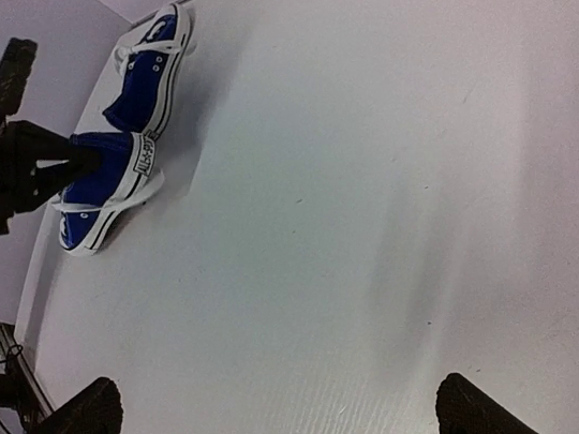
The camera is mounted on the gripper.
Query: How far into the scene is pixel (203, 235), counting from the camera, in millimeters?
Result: Roughly 338mm from the viewpoint.
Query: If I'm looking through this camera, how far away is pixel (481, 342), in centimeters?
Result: Somewhere near 18.4cm.
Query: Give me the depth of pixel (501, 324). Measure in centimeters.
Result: Around 18.0cm.
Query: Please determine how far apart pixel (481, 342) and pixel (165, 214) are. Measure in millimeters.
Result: It comes to 322mm.
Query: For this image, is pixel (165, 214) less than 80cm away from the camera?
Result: yep
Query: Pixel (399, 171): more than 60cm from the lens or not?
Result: nope
